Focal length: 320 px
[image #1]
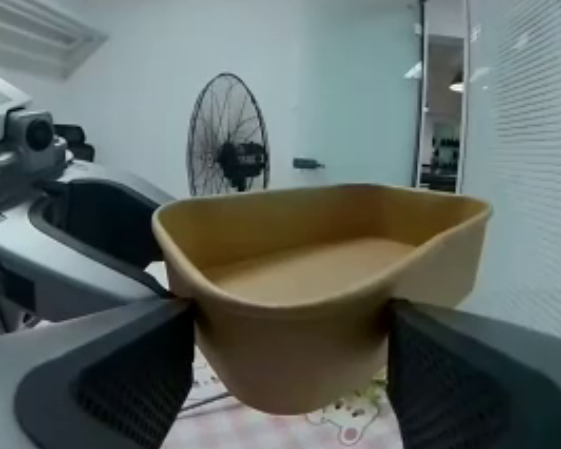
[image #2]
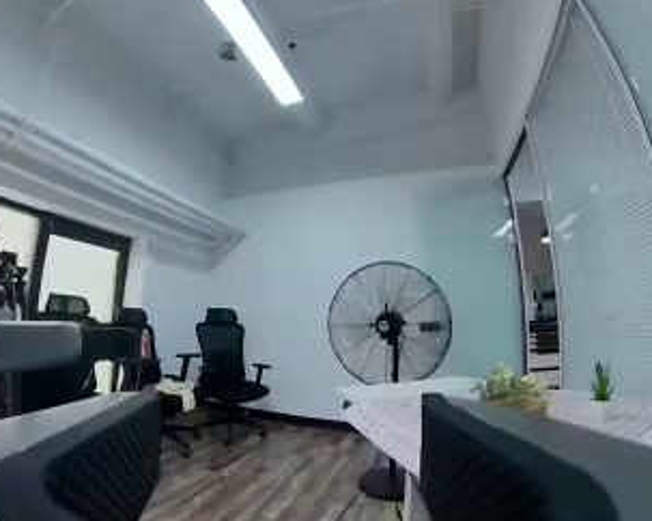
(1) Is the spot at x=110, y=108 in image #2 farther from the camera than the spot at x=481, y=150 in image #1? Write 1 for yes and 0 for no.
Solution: 1
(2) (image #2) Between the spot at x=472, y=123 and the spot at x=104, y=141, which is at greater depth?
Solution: the spot at x=472, y=123
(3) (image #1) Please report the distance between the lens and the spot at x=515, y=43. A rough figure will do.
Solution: 0.8m
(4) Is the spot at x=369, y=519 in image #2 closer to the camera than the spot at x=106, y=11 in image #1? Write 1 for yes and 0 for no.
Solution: 1
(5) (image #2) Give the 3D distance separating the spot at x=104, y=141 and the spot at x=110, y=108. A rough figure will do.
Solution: 0.3m
